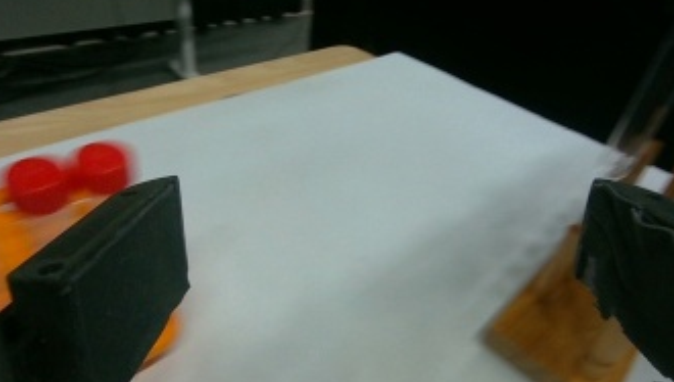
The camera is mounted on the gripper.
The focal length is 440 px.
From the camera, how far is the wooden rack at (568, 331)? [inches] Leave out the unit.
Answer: 10.0
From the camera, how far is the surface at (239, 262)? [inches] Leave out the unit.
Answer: 11.3
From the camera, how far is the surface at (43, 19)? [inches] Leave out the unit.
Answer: 56.8
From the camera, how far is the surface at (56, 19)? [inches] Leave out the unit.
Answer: 57.7
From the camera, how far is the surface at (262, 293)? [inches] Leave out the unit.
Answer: 10.6
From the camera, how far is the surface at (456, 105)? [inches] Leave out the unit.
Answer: 20.1
